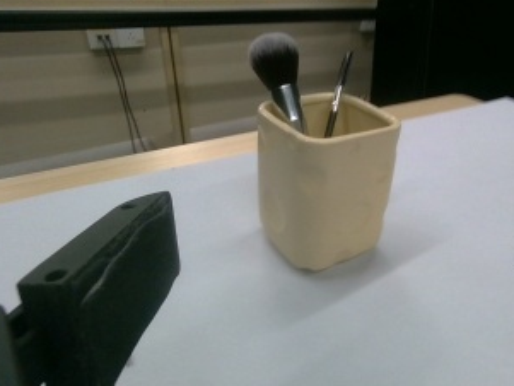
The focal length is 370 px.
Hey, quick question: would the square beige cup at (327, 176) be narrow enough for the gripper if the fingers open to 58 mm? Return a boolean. false
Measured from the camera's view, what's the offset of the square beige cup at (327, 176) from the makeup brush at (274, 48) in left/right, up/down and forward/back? right 35 mm, down 86 mm, back 20 mm
